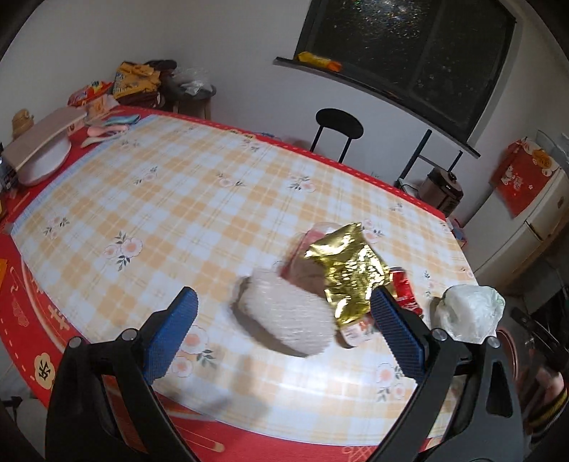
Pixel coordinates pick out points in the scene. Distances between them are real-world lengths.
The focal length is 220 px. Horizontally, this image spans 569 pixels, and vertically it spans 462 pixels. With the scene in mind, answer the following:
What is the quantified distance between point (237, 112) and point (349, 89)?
2.286ft

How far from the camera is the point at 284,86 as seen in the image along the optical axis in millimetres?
1093

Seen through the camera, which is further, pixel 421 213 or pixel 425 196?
pixel 425 196

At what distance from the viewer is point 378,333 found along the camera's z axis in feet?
0.956

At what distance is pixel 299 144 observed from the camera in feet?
4.480

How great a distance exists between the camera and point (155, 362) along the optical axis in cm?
6.1

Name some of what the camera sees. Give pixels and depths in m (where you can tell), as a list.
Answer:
- white ribbed container (284, 318): 0.233 m
- crumpled gold foil wrapper (351, 271): 0.268 m
- black chair (338, 128): 0.989 m
- checked tablecloth (198, 199): 0.384 m
- white dish (40, 160)
- red packet (403, 289): 0.323 m

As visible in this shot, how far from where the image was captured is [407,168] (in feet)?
4.430

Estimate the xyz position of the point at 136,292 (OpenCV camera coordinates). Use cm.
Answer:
(-20.2, 8.4, 24.5)

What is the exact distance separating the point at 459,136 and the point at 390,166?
2.129ft

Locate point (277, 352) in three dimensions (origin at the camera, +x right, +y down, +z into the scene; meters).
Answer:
(-0.009, 0.153, 0.248)

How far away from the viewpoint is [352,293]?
0.261 metres

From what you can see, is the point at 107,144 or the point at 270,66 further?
the point at 270,66

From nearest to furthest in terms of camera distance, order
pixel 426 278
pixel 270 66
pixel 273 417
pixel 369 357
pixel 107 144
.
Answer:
pixel 273 417 < pixel 369 357 < pixel 426 278 < pixel 107 144 < pixel 270 66

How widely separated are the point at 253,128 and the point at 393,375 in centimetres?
141.6

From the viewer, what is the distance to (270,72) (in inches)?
40.82

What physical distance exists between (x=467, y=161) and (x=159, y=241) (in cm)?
189.3

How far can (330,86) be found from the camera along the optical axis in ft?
3.486
